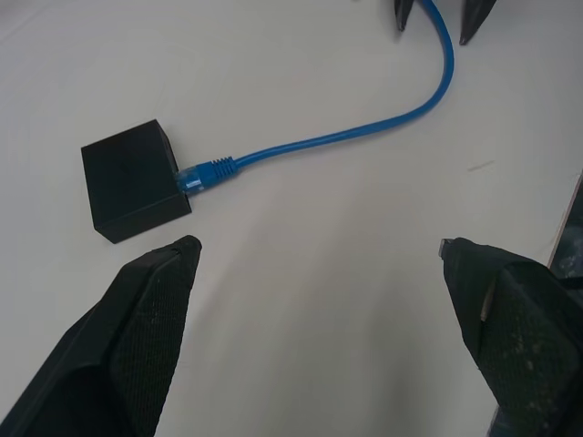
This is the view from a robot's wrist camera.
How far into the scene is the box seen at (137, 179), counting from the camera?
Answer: I'd estimate 17.3cm.
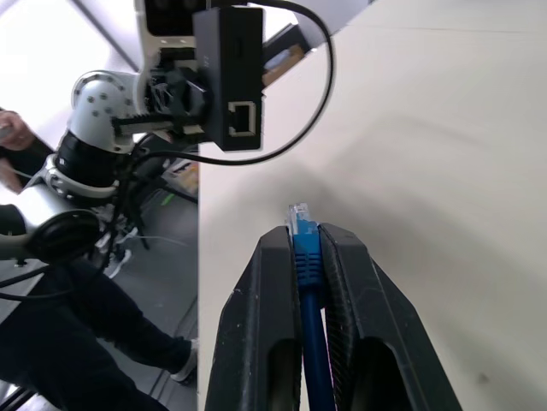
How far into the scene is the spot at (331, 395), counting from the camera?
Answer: I'd estimate 6.9cm.
